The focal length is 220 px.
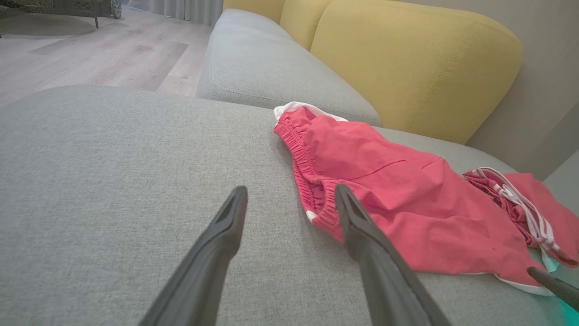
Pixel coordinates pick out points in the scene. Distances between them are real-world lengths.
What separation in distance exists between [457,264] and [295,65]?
0.760m

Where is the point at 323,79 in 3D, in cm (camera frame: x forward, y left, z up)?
(75.7, -11.7, 31.9)

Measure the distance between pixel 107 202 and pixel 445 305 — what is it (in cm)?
29.8

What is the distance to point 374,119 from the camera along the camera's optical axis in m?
0.711

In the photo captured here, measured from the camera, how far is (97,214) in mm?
164

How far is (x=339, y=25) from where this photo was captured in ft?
3.747

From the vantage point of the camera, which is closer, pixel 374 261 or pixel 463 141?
pixel 374 261

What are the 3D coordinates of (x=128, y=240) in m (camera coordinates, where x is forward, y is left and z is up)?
(0.156, 0.116, -0.049)

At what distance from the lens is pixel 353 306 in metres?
0.166

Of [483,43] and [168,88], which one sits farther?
[168,88]

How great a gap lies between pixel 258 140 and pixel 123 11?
3414mm

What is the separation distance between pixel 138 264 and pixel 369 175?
0.716 feet

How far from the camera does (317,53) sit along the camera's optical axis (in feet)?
4.477

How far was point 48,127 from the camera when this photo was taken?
0.228 meters

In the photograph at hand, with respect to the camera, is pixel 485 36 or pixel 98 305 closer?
pixel 98 305

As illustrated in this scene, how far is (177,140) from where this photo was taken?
25.6 cm

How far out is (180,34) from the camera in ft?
7.393
